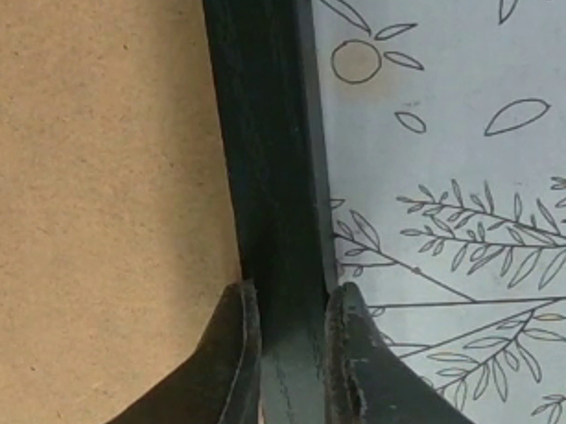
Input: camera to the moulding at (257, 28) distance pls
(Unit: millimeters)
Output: 126 millimetres.
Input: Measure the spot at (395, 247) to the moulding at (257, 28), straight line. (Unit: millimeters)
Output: 51 millimetres.
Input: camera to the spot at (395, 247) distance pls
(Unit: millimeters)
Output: 151 millimetres.
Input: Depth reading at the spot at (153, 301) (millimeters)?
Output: 156 millimetres.
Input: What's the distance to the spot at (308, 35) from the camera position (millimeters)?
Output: 132 millimetres.
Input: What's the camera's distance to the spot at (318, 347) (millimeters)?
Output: 144 millimetres.
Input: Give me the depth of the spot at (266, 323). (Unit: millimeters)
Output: 144 millimetres.
